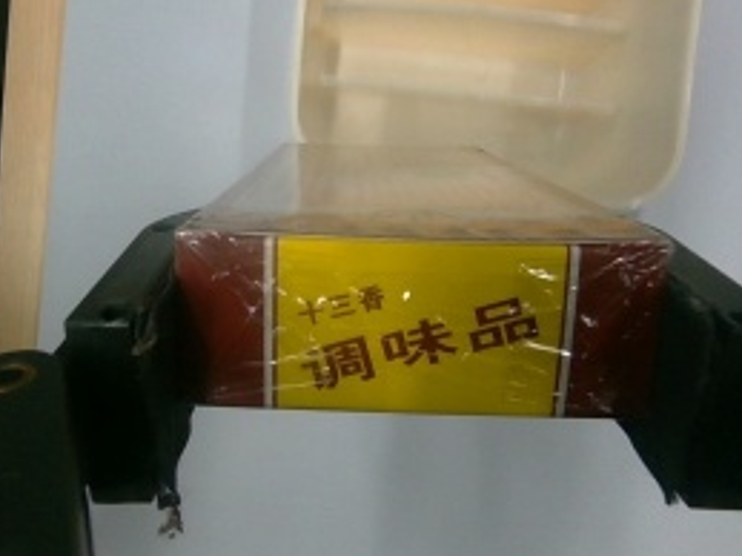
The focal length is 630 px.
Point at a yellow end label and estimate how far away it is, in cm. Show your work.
Pixel: (416, 322)
Edges: (273, 322), (562, 330)
Apparent size = √((562 − 273)² + (330 − 322)²) = 289 px
Real size ≈ 3.2 cm
Distance = focal length × real size ÷ apparent size = 630 × 3.2 ÷ 289 = 7.0 cm
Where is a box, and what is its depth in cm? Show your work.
Pixel: (408, 282)
Edges: (175, 274), (662, 285)
Apparent size = √((662 − 175)² + (285 − 274)²) = 487 px
Real size ≈ 5.4 cm
Distance = focal length × real size ÷ apparent size = 630 × 5.4 ÷ 487 = 7.0 cm
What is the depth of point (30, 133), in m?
0.32
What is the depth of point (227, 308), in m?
0.07
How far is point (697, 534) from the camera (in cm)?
33.5
